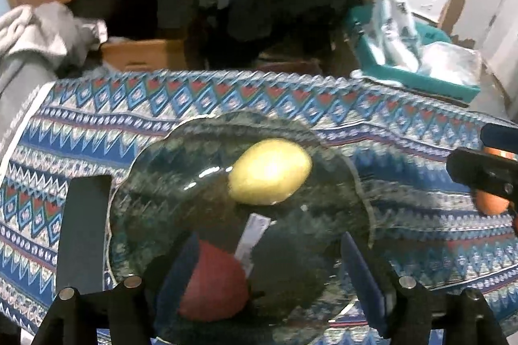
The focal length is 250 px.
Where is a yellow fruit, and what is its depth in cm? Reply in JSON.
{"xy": [269, 172], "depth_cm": 22.0}
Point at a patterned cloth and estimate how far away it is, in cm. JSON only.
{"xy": [89, 127], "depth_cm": 29.0}
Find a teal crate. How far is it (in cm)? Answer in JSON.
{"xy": [359, 16], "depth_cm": 50.6}
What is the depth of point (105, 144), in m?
0.28
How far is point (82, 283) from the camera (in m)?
0.19
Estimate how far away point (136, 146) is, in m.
0.29
